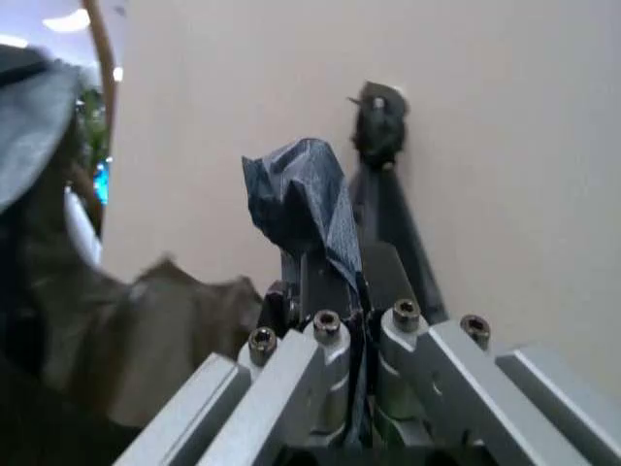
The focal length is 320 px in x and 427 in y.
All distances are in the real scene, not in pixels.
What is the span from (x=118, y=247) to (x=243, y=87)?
1.104ft

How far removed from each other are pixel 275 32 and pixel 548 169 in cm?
39.3

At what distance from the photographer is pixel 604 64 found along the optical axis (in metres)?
0.329

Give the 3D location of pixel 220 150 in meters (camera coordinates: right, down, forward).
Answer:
(-0.143, -0.103, 0.522)

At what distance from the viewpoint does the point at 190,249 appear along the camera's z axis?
53.2 centimetres

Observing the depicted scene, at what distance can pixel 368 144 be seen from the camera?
37.8 cm

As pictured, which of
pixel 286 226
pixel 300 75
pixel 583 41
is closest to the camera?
pixel 286 226

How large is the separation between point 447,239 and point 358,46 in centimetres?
23.1

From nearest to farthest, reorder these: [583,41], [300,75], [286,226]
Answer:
[286,226] < [583,41] < [300,75]

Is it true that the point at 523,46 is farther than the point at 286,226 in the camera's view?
Yes

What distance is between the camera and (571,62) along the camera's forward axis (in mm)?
341

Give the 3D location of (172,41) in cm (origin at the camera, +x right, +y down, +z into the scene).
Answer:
(-24.9, -26.6, 58.0)

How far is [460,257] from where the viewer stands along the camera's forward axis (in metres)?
0.368

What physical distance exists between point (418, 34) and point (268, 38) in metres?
0.228

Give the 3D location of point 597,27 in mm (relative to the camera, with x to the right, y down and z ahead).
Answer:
(305, -164, 334)

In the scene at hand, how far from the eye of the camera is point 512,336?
341 mm

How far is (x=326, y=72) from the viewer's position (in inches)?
17.95

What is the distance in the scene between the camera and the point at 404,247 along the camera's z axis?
365 millimetres

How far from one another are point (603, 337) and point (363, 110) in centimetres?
30.3

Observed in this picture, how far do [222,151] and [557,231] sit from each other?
0.456 m

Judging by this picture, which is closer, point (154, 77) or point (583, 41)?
point (583, 41)

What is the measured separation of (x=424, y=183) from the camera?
39.2 cm

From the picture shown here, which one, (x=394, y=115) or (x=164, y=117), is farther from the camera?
(x=164, y=117)
